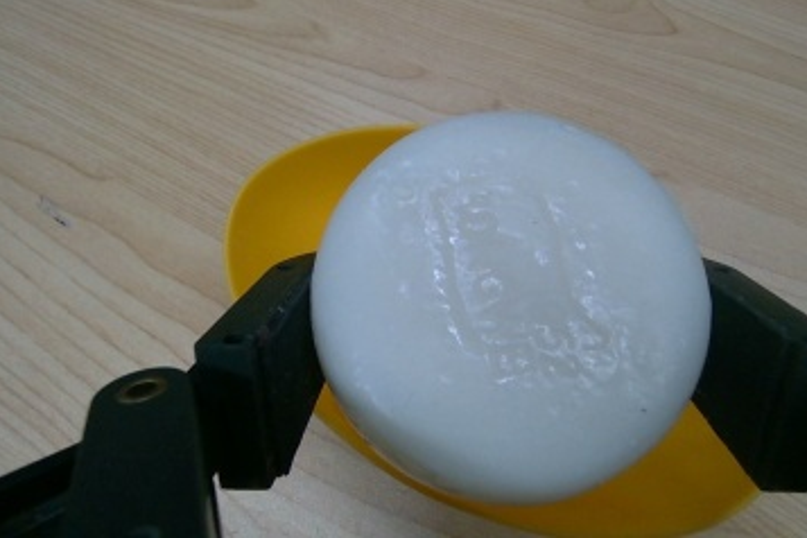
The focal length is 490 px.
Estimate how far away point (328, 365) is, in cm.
7.5
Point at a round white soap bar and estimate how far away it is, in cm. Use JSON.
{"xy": [512, 294], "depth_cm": 7.2}
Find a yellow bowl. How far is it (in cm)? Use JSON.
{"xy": [683, 487], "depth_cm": 9.2}
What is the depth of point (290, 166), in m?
0.120
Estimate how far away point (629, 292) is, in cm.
7.2
